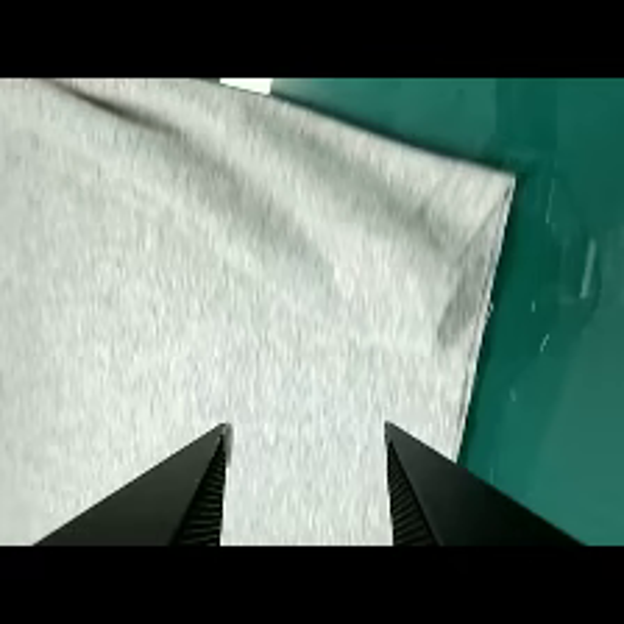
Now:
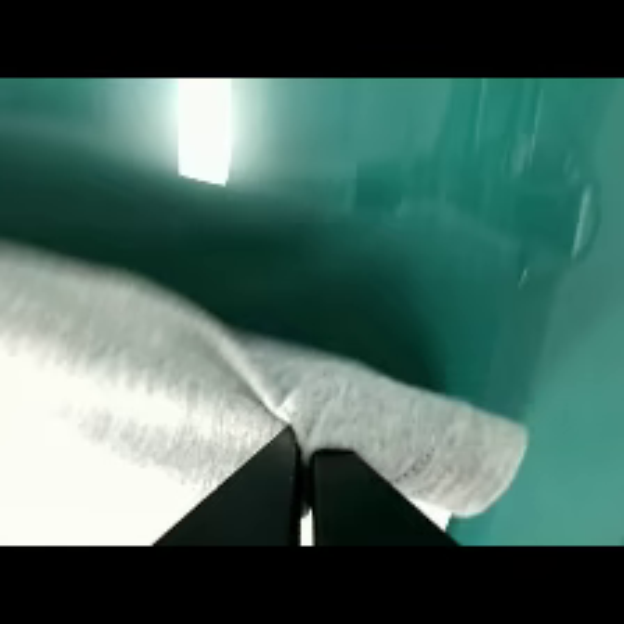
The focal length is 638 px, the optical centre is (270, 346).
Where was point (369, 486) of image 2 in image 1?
on the gripper
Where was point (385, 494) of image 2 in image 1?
on the gripper
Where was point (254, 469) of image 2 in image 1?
on the gripper
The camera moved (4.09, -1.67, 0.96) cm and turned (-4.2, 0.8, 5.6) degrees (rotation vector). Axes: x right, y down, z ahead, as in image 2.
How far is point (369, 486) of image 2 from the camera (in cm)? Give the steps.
Same point in image 1: it moves with the camera, so can't triangulate
Depth by eye: about 13.1 cm
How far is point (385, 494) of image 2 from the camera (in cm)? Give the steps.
Same point in image 1: it moves with the camera, so can't triangulate
Depth by eye: about 12.5 cm
